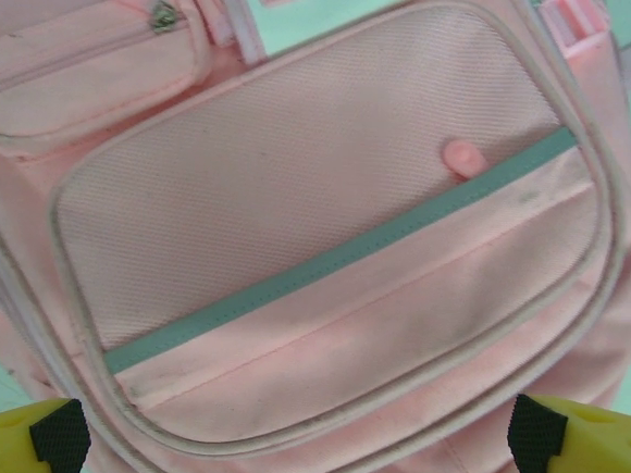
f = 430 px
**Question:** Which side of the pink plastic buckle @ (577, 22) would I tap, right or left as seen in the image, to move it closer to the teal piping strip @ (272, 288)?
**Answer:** right

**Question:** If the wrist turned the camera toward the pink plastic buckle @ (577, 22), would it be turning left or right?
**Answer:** right

